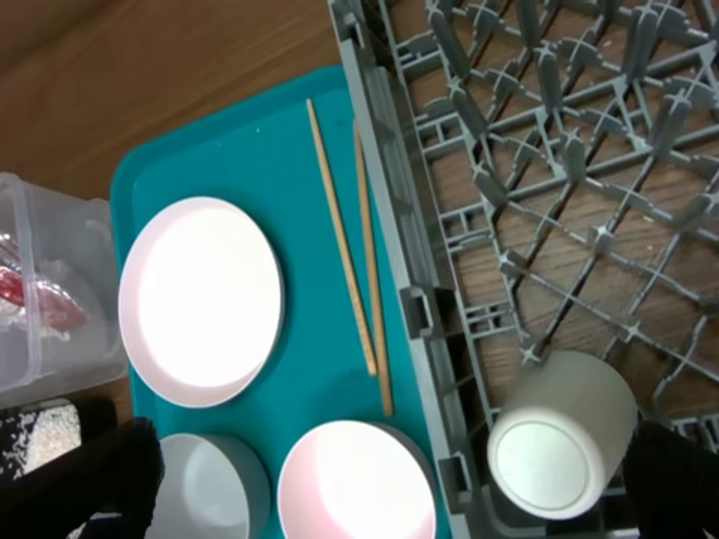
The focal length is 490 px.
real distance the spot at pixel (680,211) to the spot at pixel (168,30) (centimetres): 50.7
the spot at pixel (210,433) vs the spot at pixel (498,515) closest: spot at pixel (498,515)
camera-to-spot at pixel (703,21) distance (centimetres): 29.4
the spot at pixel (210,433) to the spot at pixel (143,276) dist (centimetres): 16.2
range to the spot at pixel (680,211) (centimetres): 27.3
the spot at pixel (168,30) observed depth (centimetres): 51.8
